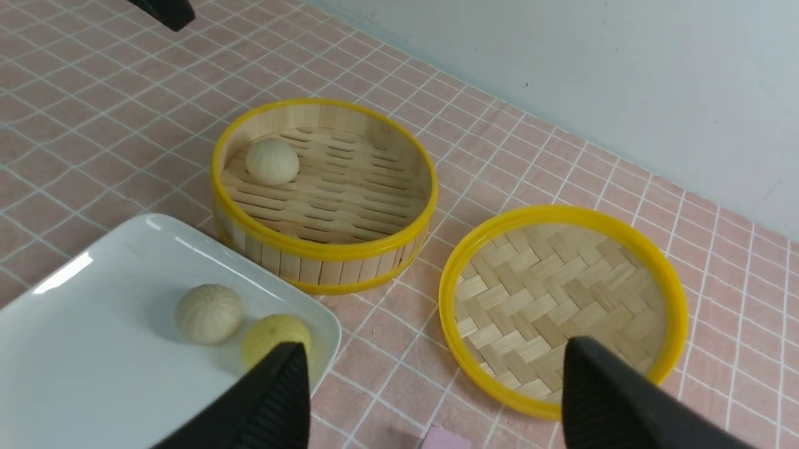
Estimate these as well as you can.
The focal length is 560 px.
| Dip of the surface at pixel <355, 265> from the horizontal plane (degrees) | 90 |
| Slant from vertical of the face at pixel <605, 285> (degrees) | 61 |
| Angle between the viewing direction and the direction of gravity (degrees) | 44 |
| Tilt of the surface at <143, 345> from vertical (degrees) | 89 |
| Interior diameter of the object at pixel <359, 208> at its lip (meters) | 0.213 |
